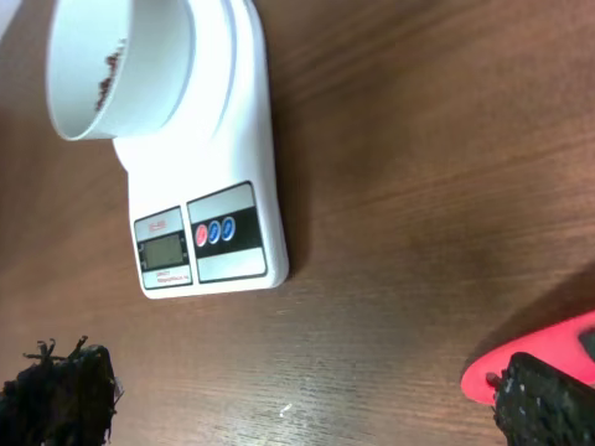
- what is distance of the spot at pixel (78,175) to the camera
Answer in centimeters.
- 46.4 cm
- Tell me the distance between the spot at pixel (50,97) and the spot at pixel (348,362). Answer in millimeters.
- 259 mm
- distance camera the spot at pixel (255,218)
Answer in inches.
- 9.1 in
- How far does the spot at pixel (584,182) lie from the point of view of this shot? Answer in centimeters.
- 14.3 cm
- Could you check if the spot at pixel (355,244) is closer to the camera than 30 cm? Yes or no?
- yes
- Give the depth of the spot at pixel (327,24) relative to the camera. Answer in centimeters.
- 22.9 cm
